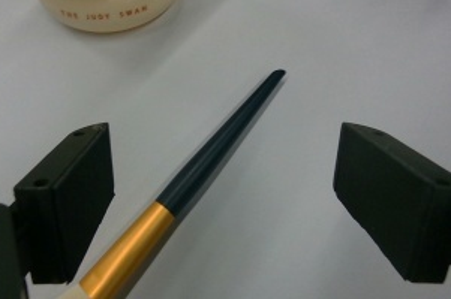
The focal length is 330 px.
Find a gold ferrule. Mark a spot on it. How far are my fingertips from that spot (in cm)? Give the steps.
Where the fingertips would meet: pixel (226, 141), depth ≈ 11.4 cm
Gold ferrule: pixel (102, 283), depth ≈ 12.9 cm
Ahead = object depth − fingertip depth = 12.9 − 11.4 = 1.5 cm
Right of the fingertips ≈ -4.8 cm
Down from the fingertips ≈ 5.8 cm
Total distance = √(ahead² + right² + down²) = √(1.5² + (-4.8)² + 5.8²) = 7.7 cm
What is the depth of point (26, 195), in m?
0.066
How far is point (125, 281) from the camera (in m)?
0.134
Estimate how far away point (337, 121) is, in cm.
17.8
